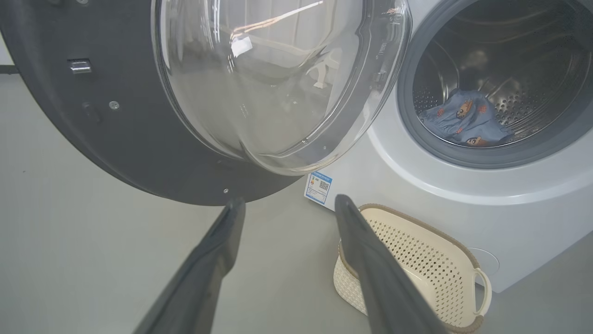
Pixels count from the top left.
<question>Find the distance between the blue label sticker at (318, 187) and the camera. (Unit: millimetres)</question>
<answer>I'd estimate 656 mm.</answer>
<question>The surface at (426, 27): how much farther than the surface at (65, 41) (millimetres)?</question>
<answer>Roughly 242 mm farther from the camera.</answer>
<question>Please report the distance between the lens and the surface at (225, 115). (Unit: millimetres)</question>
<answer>Roughly 239 mm from the viewpoint.</answer>
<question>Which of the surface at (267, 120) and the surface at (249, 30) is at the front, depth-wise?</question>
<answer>The surface at (249, 30) is closest.</answer>
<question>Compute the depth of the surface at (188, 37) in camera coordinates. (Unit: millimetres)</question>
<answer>Maybe 181 mm.</answer>
